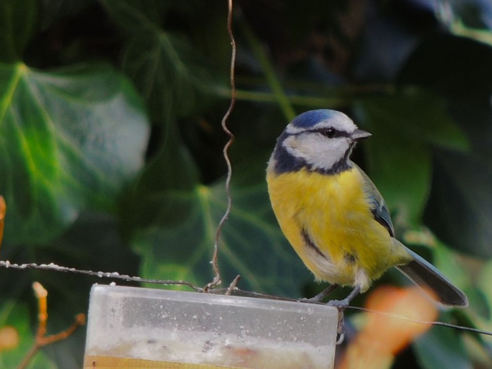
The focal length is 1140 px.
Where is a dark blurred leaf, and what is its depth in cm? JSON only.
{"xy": [487, 159], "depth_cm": 58.7}
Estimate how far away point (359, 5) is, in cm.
67.3
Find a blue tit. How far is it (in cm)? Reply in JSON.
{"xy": [340, 211], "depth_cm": 42.7}
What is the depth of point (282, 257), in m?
0.50
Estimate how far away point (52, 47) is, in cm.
58.3
